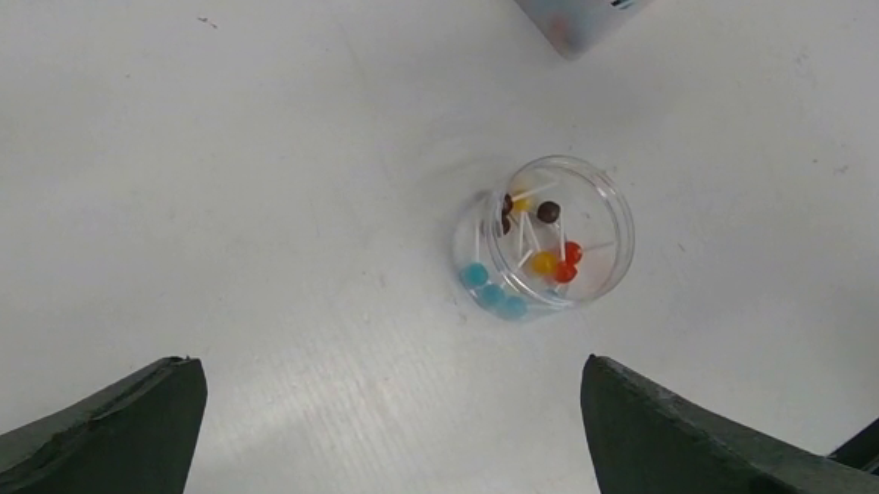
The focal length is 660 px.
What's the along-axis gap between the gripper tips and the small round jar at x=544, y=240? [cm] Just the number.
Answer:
20.5
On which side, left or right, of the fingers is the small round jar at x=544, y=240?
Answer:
right
